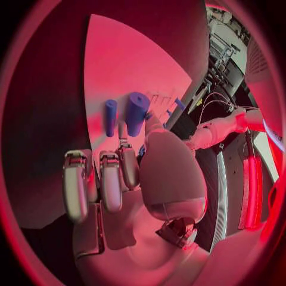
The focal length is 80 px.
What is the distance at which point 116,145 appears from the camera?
186mm

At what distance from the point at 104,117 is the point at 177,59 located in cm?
17.6

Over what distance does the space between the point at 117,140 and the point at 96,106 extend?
96mm

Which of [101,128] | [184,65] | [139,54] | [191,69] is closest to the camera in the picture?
[139,54]

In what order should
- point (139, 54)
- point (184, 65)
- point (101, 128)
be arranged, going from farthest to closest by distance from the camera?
point (184, 65), point (101, 128), point (139, 54)

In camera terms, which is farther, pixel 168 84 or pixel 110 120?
pixel 168 84

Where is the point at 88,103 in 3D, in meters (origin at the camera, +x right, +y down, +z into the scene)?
(-0.059, -0.035, 0.075)

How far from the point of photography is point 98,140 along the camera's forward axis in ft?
0.42

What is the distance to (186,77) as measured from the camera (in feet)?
0.71

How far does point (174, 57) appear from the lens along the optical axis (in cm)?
11.9

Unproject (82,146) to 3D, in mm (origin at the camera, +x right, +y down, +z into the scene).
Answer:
(-94, 5, 108)

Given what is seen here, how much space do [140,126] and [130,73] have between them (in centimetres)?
6.9

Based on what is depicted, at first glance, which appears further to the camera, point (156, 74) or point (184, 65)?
point (184, 65)

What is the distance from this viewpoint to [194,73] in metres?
0.24

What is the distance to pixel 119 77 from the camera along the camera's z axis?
8.3 centimetres

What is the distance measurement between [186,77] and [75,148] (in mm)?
342

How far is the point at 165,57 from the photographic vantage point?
0.343ft

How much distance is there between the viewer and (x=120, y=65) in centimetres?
7.3

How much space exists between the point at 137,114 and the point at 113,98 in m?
0.04

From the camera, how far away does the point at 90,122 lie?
9.2cm

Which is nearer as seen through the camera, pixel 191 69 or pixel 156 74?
pixel 156 74

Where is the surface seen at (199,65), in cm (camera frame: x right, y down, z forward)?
(24.3, -25.9, 22.2)
